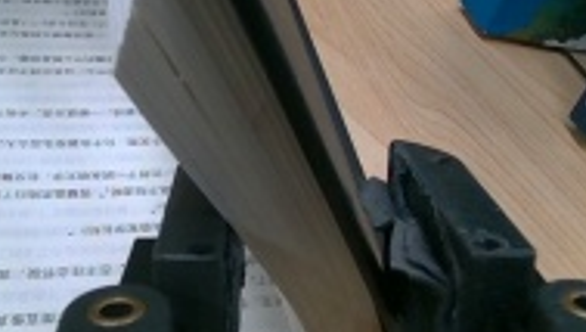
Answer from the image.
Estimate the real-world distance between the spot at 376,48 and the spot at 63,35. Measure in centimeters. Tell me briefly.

It comes to 13.4 cm.

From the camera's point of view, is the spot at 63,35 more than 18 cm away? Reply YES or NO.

YES

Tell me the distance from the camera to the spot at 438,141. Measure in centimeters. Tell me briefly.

About 26.9 cm.

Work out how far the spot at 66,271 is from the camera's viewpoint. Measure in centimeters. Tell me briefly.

Its depth is about 16.8 cm.

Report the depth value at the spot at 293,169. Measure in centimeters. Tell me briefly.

Around 7.8 cm.

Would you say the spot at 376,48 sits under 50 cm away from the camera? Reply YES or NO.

YES

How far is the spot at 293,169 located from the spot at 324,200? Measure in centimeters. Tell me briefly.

I get 0.6 cm.

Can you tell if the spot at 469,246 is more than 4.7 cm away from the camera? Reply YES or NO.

YES

